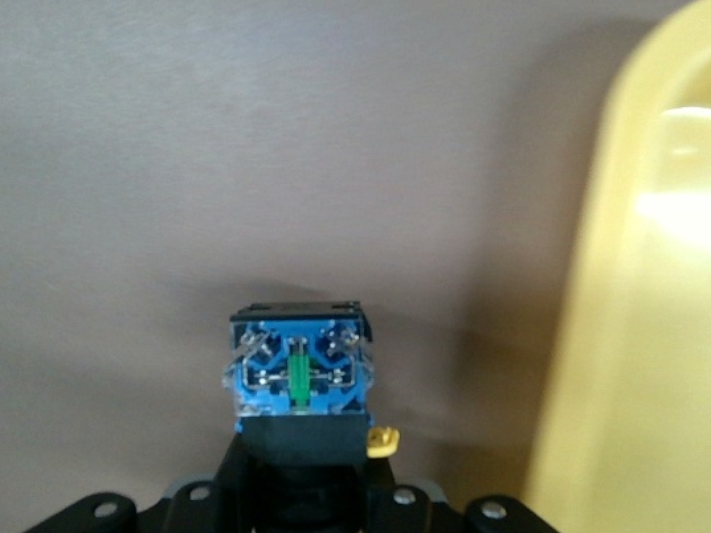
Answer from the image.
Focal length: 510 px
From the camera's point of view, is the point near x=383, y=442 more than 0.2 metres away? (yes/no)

no

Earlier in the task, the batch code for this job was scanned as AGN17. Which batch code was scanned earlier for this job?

The batch code scanned earlier was AGN17.

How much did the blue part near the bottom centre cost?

Can't tell from the photo

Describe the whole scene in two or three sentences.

A black gripper reaches in from the bottom edge, with a small blue, partly clear part with a green centre and a black top at its tip. A little yellow piece sits beside it. Behind is a plain greyish surface, and a glossy yellow container fills the right side.

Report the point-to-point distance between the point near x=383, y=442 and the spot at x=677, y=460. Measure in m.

around 0.111 metres

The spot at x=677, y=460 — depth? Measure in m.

around 0.178 metres

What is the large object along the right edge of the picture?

A yellow plastic tray or bin

